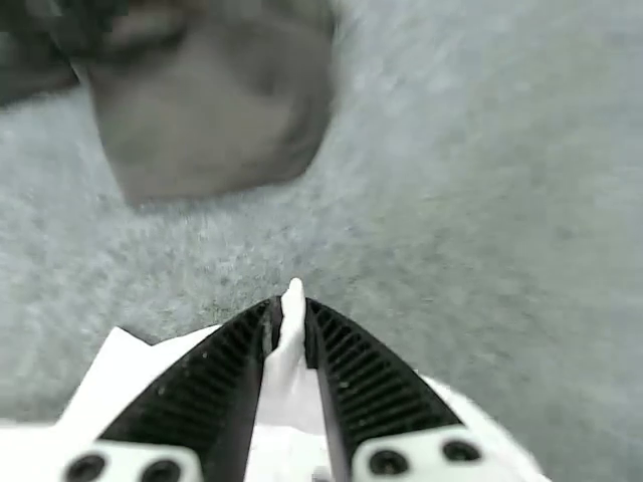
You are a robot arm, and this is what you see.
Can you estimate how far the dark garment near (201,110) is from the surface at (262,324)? 13.1 centimetres
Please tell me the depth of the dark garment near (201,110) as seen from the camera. 21.3 centimetres
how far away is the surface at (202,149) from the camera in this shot 21.4 centimetres
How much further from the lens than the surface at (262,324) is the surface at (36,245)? 9.7 centimetres
